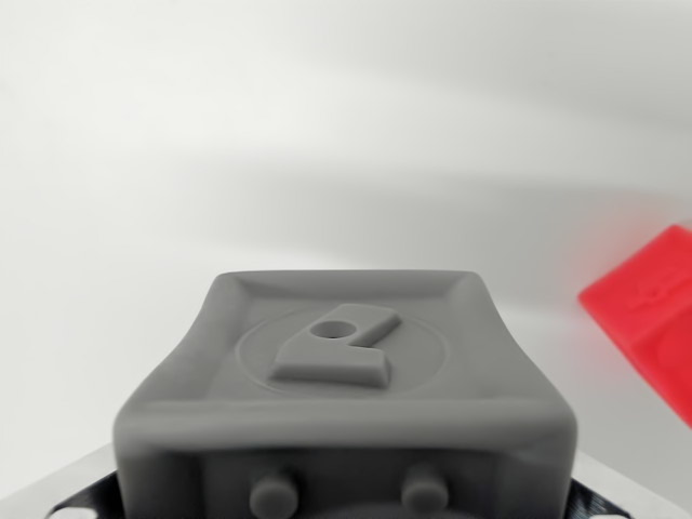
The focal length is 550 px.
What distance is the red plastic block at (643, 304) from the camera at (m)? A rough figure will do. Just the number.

0.22

